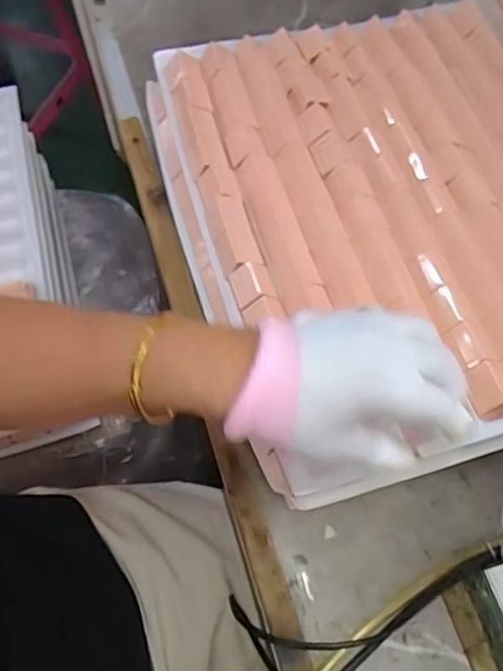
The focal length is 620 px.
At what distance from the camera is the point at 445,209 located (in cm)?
45.5

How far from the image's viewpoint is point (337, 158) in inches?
18.91

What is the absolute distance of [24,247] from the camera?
0.603 meters

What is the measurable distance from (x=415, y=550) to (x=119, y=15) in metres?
0.616

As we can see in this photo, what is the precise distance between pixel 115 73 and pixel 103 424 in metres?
0.379

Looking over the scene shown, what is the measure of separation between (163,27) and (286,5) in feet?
0.524

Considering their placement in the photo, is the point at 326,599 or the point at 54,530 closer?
the point at 326,599

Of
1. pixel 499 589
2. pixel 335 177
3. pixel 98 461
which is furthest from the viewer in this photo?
pixel 98 461

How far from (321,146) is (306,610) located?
33.8 centimetres

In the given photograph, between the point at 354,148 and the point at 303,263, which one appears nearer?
the point at 303,263

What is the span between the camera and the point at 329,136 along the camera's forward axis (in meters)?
0.489

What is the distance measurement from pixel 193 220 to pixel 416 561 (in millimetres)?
301

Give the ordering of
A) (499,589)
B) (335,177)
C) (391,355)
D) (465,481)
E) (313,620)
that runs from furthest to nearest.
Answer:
(335,177)
(465,481)
(313,620)
(499,589)
(391,355)

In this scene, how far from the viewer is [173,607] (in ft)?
1.524

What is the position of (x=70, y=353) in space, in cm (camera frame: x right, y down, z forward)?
(-9.9, 1.2, 34.8)

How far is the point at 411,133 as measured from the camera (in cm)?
49.7

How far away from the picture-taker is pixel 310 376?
294 mm

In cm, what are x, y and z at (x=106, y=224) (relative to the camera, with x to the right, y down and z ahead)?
(-17.9, -13.6, 80.2)

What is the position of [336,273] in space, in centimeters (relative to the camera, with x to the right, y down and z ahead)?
(6.1, -4.2, 43.2)

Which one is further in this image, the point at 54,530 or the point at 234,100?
the point at 234,100

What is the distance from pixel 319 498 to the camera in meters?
0.383

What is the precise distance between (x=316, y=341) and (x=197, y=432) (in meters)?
0.496

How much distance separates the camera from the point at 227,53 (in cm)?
54.2
